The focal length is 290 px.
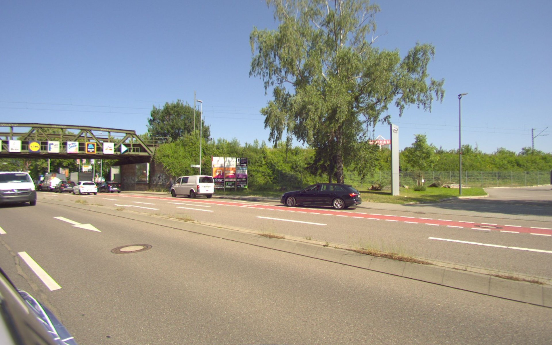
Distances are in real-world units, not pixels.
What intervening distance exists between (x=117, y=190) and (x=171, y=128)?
19.0 metres

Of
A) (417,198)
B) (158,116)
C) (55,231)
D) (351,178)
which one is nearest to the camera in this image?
(55,231)

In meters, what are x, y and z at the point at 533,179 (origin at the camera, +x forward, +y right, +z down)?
(46.27, 42.24, 1.25)

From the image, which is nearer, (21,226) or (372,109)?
(21,226)

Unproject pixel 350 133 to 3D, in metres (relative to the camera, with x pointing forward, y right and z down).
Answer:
(24.73, 6.76, -3.16)

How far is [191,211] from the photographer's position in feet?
44.3

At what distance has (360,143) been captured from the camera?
25935mm

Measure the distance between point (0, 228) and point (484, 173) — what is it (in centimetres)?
5673

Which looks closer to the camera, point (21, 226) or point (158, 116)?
point (21, 226)

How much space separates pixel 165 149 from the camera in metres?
40.3

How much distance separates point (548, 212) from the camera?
13.7m

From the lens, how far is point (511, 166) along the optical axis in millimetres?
50636

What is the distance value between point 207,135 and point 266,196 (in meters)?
35.7

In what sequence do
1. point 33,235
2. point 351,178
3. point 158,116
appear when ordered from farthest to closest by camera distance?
1. point 158,116
2. point 351,178
3. point 33,235

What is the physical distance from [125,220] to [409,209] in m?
14.0

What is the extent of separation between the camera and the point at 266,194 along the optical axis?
91.4ft

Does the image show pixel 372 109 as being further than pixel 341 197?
Yes

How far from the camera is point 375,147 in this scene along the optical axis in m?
24.9

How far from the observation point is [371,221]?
34.1 feet

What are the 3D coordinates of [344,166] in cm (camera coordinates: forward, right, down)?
(2822, 721, -49)

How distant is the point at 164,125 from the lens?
56.9 m

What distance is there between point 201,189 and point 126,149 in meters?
22.1

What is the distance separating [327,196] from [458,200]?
1332cm
